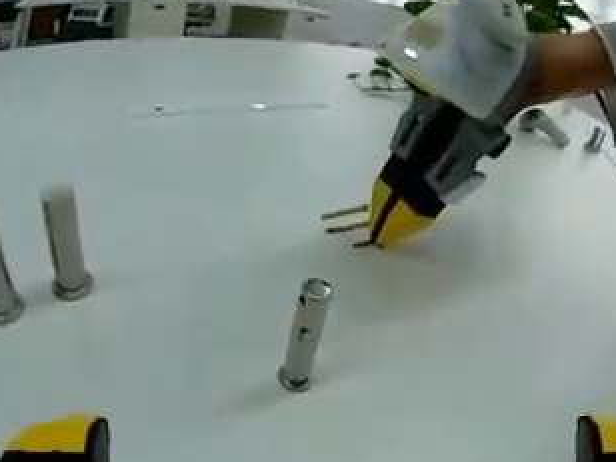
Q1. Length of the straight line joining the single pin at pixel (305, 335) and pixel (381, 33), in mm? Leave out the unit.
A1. 3576

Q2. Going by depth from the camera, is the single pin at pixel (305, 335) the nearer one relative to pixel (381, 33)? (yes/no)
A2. yes

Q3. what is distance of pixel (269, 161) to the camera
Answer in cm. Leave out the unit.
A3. 42.6

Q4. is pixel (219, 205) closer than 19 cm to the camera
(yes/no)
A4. no

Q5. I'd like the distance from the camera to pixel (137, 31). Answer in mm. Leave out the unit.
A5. 2499

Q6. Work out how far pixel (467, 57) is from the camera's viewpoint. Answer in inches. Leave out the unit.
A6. 7.8

